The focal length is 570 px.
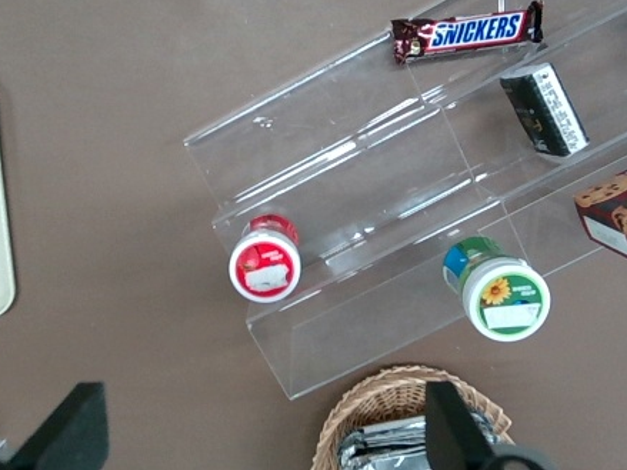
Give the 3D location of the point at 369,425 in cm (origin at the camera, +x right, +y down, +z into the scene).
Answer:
(6.0, 20.3, 62.7)

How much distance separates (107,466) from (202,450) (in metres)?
0.107

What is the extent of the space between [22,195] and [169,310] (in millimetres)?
193

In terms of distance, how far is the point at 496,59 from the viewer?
0.541 m

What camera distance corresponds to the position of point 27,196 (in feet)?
1.909

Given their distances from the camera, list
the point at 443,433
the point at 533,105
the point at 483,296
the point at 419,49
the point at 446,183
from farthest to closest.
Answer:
the point at 446,183, the point at 419,49, the point at 533,105, the point at 483,296, the point at 443,433

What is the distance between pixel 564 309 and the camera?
61.8cm

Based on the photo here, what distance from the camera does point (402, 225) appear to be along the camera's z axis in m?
0.591

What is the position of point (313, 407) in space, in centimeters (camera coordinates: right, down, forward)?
(0.0, 19.0, 64.2)

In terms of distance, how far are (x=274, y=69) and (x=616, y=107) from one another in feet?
1.126

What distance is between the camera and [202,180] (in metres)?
0.579

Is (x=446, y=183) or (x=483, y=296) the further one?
(x=446, y=183)

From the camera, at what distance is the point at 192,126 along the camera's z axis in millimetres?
565

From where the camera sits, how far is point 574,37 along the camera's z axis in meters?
0.538

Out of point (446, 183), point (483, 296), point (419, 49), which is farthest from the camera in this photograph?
point (446, 183)

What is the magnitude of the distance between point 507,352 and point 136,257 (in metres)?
0.411

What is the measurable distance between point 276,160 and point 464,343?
0.929 feet

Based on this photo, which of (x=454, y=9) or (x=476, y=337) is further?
(x=476, y=337)

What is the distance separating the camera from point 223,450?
2.139 feet

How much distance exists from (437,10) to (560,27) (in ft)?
0.397

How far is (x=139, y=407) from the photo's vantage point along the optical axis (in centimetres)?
63.9

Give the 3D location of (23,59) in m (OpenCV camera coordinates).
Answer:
(-0.287, -0.174, 0.549)

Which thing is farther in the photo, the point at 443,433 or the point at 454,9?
the point at 454,9
